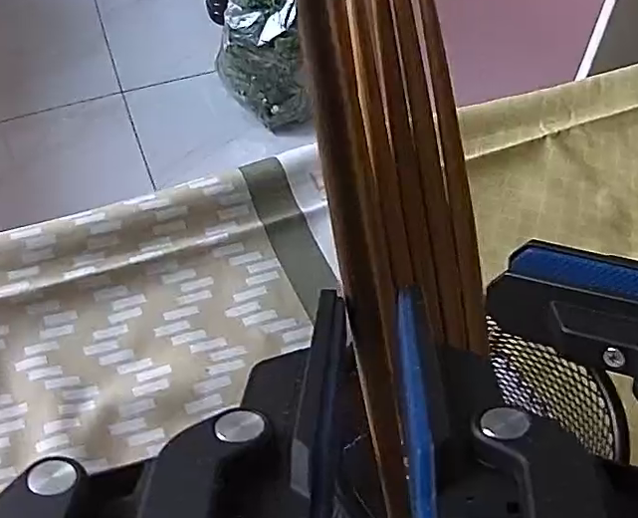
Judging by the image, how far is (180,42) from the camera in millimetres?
1635

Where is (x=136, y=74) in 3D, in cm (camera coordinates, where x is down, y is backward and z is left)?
(-47.7, -153.8, 49.5)

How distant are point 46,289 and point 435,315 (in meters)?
0.196

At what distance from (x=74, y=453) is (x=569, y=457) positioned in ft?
0.711

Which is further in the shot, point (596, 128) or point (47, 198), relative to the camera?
point (47, 198)

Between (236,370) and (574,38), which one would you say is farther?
(574,38)

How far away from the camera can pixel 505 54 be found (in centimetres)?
87.3

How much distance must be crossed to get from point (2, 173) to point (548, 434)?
1.444m

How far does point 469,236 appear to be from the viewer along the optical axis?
166 millimetres

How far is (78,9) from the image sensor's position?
5.612 ft

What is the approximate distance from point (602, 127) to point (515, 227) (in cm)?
13.0

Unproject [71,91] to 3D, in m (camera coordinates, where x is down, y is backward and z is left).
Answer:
(-0.415, -1.475, 0.659)

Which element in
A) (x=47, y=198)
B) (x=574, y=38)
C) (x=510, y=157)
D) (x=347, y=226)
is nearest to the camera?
(x=347, y=226)

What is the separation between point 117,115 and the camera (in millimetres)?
1431

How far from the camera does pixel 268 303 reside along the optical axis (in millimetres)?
292

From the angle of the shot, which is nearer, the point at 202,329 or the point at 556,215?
the point at 202,329

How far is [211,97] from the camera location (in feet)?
4.927

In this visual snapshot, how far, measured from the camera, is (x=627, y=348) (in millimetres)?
124

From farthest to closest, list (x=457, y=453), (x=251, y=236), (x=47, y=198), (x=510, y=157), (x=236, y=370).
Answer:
(x=47, y=198) → (x=510, y=157) → (x=251, y=236) → (x=236, y=370) → (x=457, y=453)

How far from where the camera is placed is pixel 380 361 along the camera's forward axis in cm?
12.2

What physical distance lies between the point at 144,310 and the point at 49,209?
3.569 ft

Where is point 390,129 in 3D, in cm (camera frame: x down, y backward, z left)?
(-3.3, -15.3, -1.8)

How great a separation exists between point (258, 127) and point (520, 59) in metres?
0.749
